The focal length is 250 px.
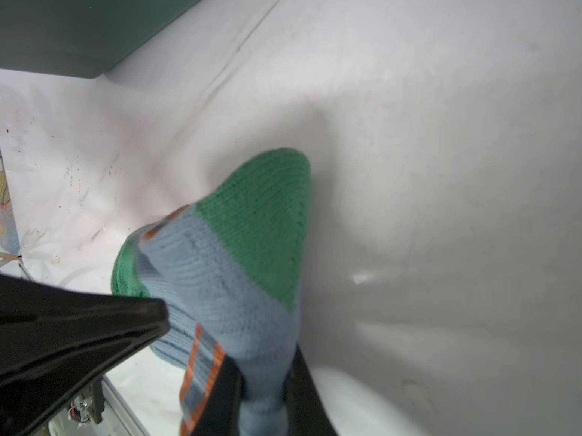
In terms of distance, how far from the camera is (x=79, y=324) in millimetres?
84

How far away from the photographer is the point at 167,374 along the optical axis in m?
0.18

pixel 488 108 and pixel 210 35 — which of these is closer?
pixel 488 108

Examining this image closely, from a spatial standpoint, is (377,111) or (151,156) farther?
(151,156)

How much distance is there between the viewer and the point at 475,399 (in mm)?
79

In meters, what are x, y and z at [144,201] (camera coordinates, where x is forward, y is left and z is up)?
(0.149, 0.094, 0.010)

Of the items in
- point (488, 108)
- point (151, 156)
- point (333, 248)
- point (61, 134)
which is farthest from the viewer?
point (61, 134)

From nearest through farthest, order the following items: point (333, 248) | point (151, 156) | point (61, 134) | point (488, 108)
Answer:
point (488, 108)
point (333, 248)
point (151, 156)
point (61, 134)

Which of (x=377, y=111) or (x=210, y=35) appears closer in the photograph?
(x=377, y=111)

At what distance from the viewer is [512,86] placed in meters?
0.06

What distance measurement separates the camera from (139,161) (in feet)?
0.47

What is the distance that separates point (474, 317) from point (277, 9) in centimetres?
10.3

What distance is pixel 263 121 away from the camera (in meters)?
0.09

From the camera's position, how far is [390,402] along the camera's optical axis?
0.305ft

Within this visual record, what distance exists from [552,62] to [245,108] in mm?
80

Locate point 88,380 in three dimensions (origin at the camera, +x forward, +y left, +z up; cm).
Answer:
(9.8, 8.5, -6.3)

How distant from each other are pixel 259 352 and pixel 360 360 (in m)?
0.04

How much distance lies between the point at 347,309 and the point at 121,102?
0.542 ft

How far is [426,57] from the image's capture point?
0.211ft

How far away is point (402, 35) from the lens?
0.07 metres

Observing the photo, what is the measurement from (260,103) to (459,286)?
0.265 ft

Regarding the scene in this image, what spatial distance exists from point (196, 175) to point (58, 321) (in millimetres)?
74

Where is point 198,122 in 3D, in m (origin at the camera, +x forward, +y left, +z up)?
(0.109, 0.043, 0.041)
